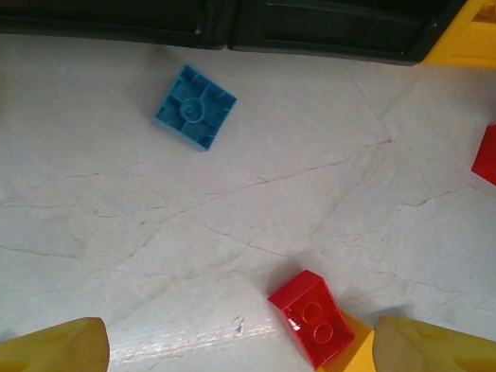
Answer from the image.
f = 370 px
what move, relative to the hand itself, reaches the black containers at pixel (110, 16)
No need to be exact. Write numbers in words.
Left two inches, then up three inches, then forward four inches
